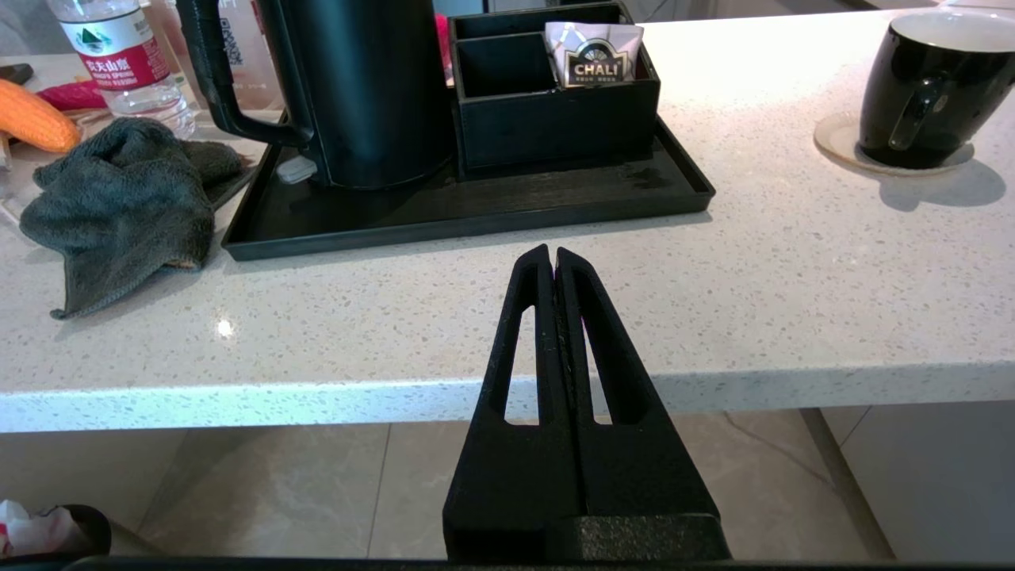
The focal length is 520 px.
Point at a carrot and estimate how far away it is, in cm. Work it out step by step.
Position in the image: (32, 119)
Endpoints: (26, 142), (44, 100)
Size in the image = sqrt((44 - 26)**2 + (142 - 100)**2) = 46 px
Actual size ~ 4.4 cm
Depth = focal length * actual size / size in the image = 520 * 4.4 / 46 = 49.7 cm
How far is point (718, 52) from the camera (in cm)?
60.6
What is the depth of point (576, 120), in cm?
42.2
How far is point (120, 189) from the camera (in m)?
0.384
